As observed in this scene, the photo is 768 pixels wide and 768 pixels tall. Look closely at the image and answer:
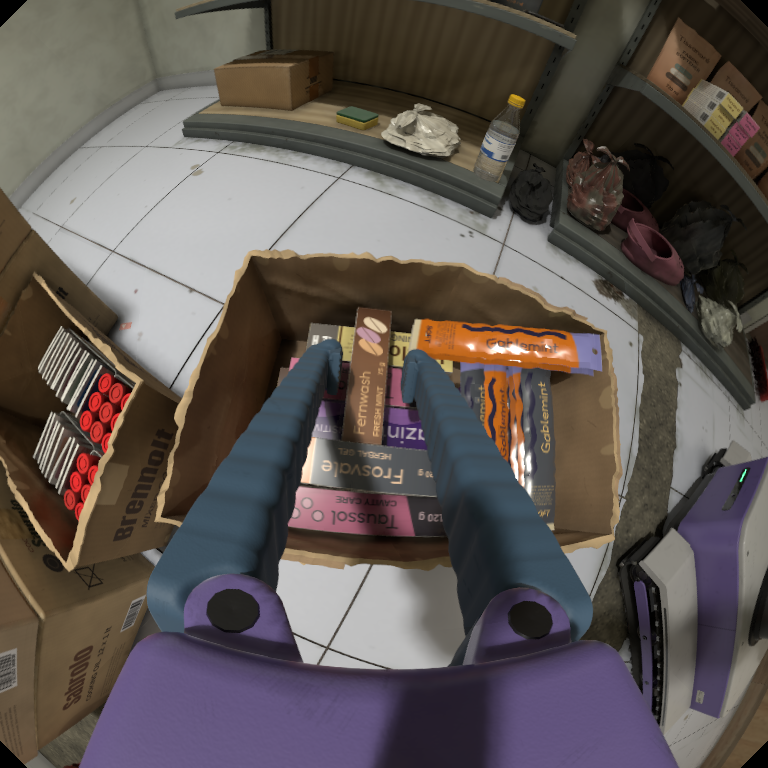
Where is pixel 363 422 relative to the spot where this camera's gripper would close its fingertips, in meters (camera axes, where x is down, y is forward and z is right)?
(0.051, 0.000, -0.008)

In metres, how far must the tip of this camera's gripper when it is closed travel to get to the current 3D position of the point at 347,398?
0.04

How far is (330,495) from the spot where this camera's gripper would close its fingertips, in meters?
0.13

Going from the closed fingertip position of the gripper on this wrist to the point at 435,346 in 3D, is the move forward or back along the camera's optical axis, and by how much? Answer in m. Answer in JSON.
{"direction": "forward", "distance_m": 0.034}

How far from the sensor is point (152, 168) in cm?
60.1

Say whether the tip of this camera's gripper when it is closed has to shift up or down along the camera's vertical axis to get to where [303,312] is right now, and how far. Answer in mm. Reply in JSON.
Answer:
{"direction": "up", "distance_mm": 81}

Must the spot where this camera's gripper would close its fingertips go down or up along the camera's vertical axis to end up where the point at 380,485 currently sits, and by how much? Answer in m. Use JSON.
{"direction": "down", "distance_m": 0.107}

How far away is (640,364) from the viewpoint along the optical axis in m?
0.55

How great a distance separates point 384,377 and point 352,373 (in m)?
0.03

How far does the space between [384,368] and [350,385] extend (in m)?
0.04

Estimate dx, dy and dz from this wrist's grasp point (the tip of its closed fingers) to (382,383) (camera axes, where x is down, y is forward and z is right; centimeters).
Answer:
(1.3, 1.4, 1.0)

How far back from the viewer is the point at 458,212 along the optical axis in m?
0.61

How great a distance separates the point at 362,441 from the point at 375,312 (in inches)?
5.57

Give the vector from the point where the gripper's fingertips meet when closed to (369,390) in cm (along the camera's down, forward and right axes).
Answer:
(2.0, 1.0, -0.3)

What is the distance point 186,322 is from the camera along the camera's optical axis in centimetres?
46.4

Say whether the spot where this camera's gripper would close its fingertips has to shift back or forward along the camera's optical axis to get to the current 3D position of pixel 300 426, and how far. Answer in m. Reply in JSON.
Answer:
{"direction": "back", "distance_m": 0.174}

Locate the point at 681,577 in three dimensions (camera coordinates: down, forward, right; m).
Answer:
(0.321, 0.283, 0.494)

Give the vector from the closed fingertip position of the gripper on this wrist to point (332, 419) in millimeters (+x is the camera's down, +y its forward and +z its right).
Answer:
(51, 28, -43)

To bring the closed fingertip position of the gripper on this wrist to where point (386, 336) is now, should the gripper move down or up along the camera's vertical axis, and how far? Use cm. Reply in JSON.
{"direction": "up", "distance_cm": 3.7}

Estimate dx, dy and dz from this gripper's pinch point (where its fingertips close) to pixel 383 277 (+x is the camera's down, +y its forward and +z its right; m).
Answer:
(-0.102, 0.027, 0.011)
